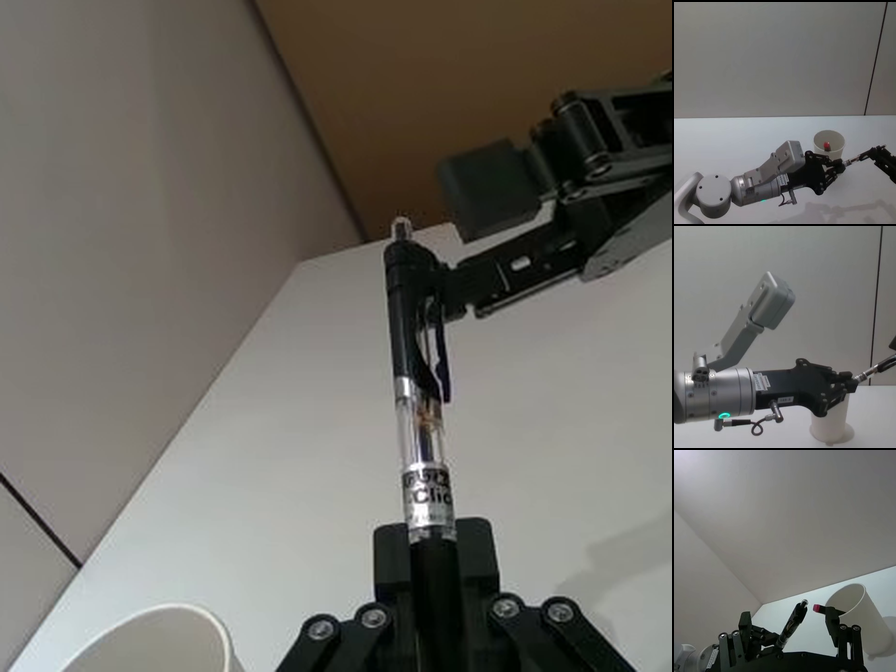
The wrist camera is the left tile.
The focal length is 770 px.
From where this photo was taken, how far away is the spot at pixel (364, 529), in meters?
Roughly 0.470 meters.
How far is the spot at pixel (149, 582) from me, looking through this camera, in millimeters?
Roughly 514 millimeters.
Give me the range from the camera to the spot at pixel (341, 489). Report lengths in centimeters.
Roughly 51.3 centimeters.
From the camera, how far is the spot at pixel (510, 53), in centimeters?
Roughly 72.1 centimeters.
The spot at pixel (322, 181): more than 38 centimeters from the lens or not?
Yep.
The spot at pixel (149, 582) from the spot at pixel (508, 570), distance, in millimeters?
Roughly 242 millimeters.
